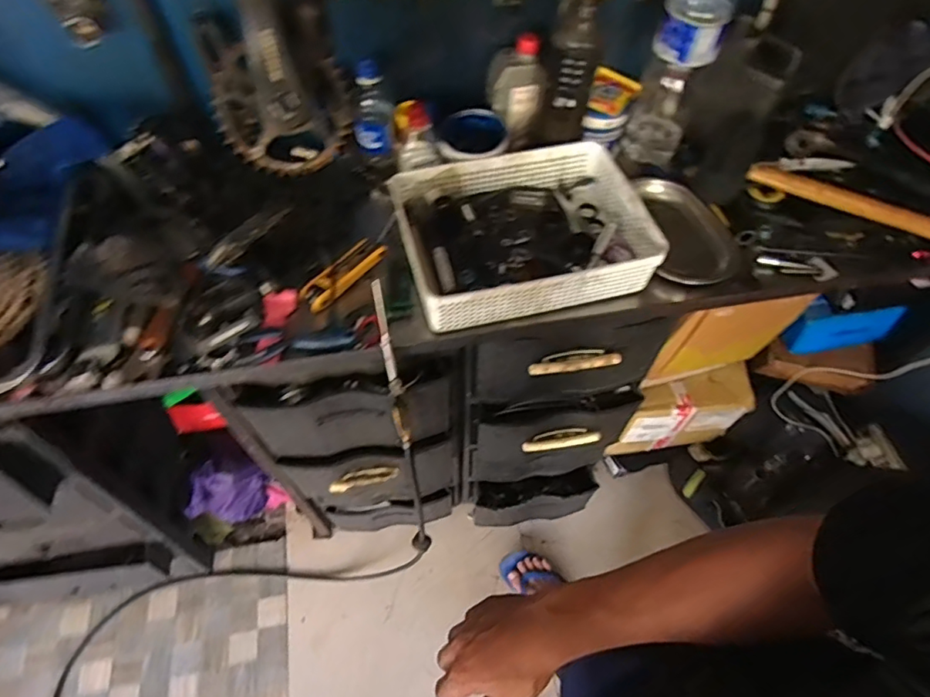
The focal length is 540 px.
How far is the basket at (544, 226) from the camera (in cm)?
78.4
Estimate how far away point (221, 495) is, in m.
1.230
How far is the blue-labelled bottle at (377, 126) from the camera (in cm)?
86.0
